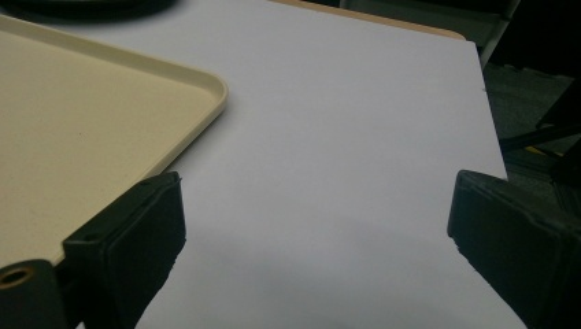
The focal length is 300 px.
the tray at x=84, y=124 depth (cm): 21
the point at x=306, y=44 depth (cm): 33
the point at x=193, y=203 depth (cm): 17
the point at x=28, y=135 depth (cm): 20
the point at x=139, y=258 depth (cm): 7
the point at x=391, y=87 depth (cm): 29
